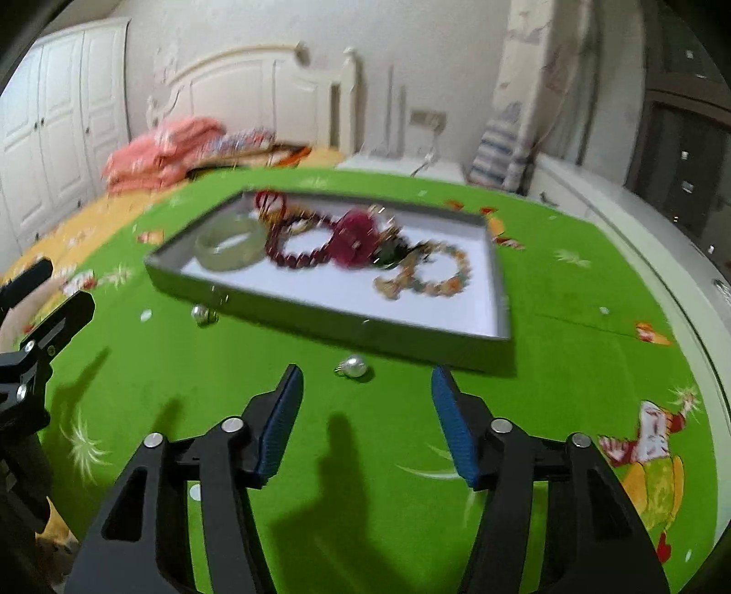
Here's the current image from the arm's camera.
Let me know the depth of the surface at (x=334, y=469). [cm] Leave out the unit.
12

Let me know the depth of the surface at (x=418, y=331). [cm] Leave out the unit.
15

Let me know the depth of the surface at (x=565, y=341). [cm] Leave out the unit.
18

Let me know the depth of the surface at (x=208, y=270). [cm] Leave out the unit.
23

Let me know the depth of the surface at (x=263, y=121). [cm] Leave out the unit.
123

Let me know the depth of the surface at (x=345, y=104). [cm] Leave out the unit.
111

